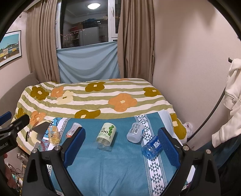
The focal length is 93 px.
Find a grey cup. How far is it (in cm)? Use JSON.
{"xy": [135, 132], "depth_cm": 34.8}
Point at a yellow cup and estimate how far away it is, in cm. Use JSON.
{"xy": [53, 134], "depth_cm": 32.6}
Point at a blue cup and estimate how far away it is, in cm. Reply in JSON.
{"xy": [151, 148], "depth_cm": 28.4}
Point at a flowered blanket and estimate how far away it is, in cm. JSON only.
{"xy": [96, 97], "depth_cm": 97.3}
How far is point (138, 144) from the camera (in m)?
0.362
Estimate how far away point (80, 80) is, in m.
1.538
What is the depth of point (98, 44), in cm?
124.0
